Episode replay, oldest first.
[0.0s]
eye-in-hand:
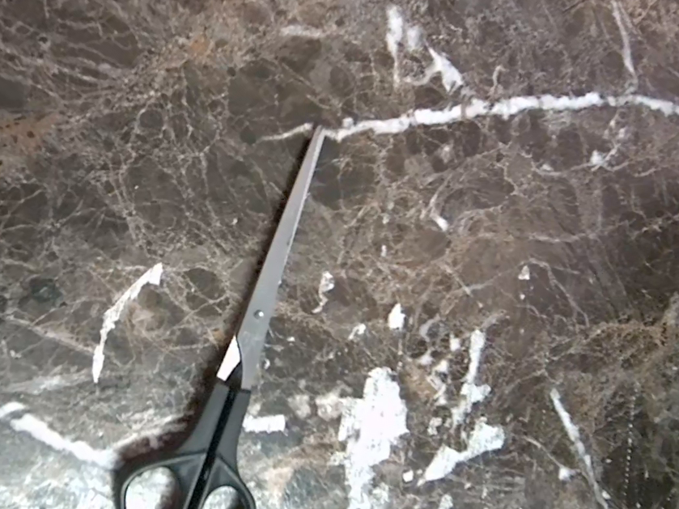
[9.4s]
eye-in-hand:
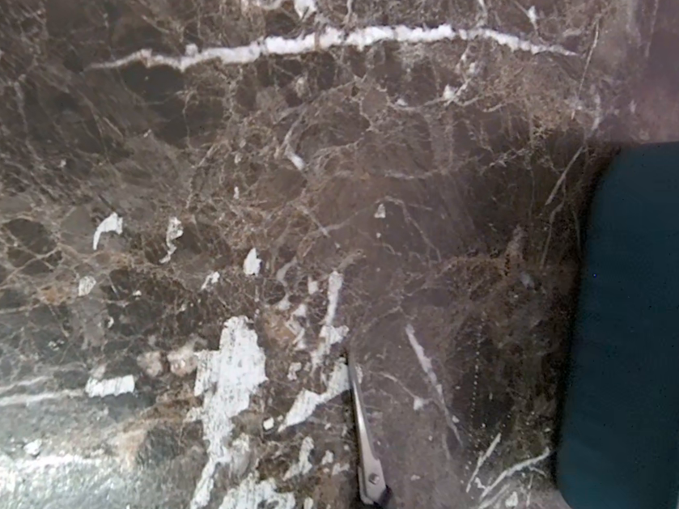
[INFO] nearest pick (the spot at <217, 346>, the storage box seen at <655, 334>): The spot at <217, 346>
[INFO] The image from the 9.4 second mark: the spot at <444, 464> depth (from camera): 33 cm
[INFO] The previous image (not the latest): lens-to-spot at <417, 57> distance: 23 cm
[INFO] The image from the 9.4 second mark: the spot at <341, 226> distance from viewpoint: 24 cm
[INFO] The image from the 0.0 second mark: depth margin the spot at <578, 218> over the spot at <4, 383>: 15 cm
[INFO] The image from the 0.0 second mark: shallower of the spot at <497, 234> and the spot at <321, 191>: The spot at <321, 191>
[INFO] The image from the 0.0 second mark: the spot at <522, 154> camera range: 27 cm
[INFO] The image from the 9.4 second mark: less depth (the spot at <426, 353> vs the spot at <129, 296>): The spot at <129, 296>
